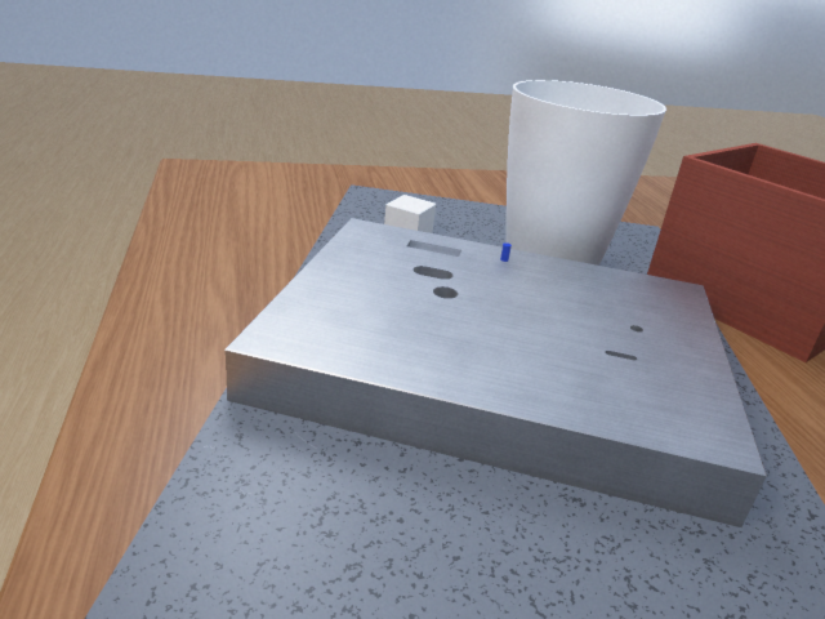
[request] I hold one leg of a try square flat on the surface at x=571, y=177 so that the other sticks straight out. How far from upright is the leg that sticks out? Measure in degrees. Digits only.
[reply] 83
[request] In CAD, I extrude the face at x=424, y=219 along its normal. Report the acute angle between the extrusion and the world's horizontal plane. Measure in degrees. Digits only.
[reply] 1
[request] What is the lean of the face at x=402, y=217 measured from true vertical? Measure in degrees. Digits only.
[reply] 1
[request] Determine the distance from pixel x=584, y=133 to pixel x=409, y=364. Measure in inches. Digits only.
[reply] 7.2
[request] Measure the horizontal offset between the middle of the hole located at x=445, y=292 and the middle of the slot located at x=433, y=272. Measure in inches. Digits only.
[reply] 0.9
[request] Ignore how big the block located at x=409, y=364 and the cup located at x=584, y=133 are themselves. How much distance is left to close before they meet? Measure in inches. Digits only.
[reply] 0.9
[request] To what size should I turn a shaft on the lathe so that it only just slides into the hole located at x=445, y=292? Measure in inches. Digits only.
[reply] 0.5
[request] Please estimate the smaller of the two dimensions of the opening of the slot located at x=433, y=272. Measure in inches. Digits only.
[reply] 0.5
